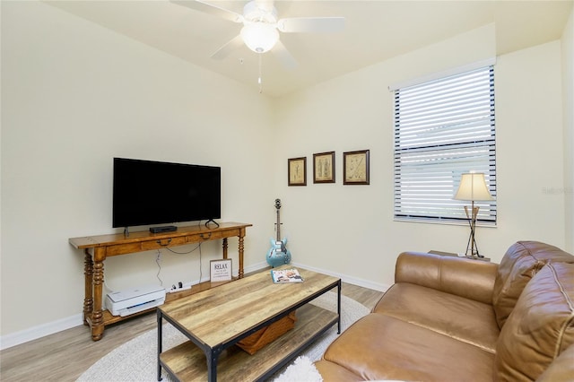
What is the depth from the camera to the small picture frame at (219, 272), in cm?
313.9
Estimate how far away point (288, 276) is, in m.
2.119
